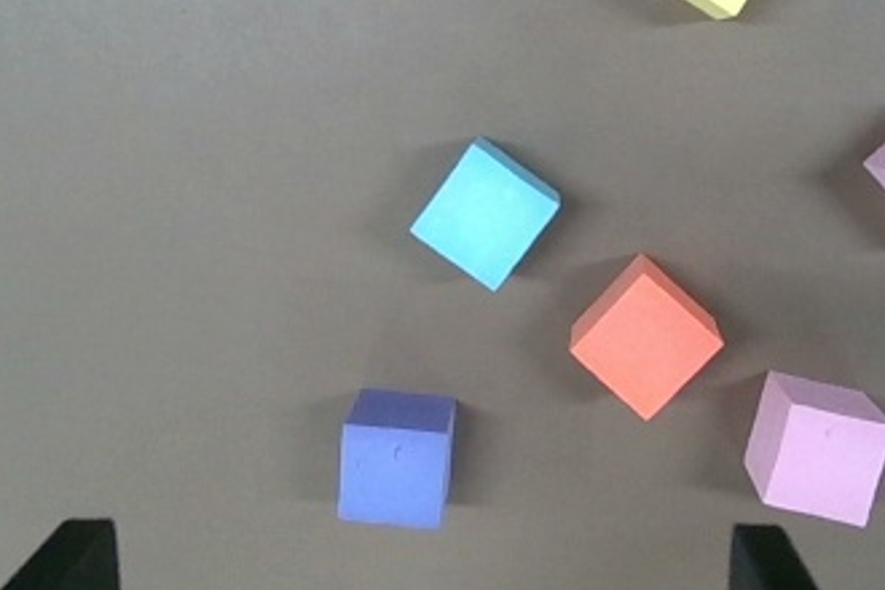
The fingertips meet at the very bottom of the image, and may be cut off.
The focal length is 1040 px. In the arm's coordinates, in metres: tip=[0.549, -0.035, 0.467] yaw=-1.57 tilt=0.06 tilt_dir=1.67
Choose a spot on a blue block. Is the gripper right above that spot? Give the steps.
Blue block: pixel (489, 207)
Where the gripper would land: (514, 233)
Error right in the picture ≈ -0.013 m
Error up in the picture ≈ 0.015 m
Picture right, in the arm's axes = (cos(yaw), sin(yaw)) = (cos(-1.57), sin(-1.57)) = (0.001, -1.000)
Picture up, in the arm's axes = (-sin(yaw), cos(yaw)) = (1.000, 0.001)
Move = error right × picture right + error up × picture up = -0.013 × (0.001, -1.000) + 0.015 × (1.000, 0.001) = (0.015, 0.013) m
Goal = tip + move = (0.549, -0.035) + (0.015, 0.013) = (0.564, -0.022) m
Distance to move = √(0.015² + 0.013²) = 0.01985 m
Lined up (within 0.02 m)? 0.01985 < 0.02, so yes
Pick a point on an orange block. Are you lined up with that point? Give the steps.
Orange block: pixel (644, 339)
Where the gripper would land: (514, 233)
Error right in the picture ≈ 0.072 m
Error up in the picture ≈ -0.060 m
Picture right, in the arm's axes = (cos(yaw), sin(yaw)) = (cos(-1.57), sin(-1.57)) = (0.001, -1.000)
Picture up, in the arm's axes = (-sin(yaw), cos(yaw)) = (1.000, 0.001)
Move = error right × picture right + error up × picture up = 0.072 × (0.001, -1.000) + (-0.060) × (1.000, 0.001) = (-0.060, -0.072) m
Goal = tip + move = (0.549, -0.035) + (-0.060, -0.072) = (0.489, -0.107) m
Distance to move = √((-0.060)² + (-0.072)²) = 0.094 m
Lined up (within 0.02 m)? 0.094 ≥ 0.02, so no
